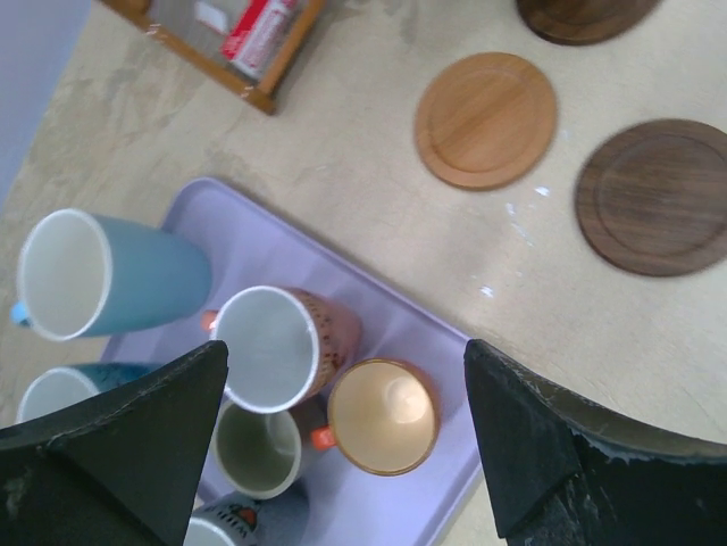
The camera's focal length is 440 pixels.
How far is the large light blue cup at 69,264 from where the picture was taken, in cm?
30.6 cm
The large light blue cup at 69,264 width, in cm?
7.5 cm
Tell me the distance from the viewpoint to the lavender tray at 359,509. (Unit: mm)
305 mm
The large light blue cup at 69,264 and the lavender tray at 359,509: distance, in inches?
10.4 in
